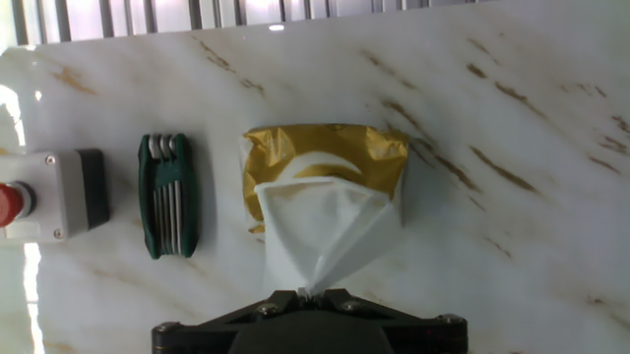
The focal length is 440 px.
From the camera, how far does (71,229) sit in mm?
350

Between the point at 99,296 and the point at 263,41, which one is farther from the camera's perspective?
the point at 99,296

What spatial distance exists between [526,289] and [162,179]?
33.7 centimetres

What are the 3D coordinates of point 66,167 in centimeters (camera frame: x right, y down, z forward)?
(-19.6, -0.4, 34.8)

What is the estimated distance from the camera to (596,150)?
1.270 feet

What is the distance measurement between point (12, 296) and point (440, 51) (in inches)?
17.87

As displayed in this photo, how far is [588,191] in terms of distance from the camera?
15.38 inches

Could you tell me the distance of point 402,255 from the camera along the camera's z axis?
403mm

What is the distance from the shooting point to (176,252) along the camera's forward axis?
391 millimetres

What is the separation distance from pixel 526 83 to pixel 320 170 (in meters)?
0.201

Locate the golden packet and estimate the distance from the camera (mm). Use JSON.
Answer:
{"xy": [325, 161], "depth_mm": 330}

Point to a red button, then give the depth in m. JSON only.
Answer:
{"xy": [9, 205], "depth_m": 0.312}

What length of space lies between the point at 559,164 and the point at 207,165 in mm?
311

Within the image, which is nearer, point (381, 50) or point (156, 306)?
point (381, 50)

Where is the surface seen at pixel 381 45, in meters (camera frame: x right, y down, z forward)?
(0.055, -0.111, 0.386)

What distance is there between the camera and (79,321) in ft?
1.379

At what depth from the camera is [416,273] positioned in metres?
0.404

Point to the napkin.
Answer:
[325,241]

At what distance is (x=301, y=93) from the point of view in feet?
1.287
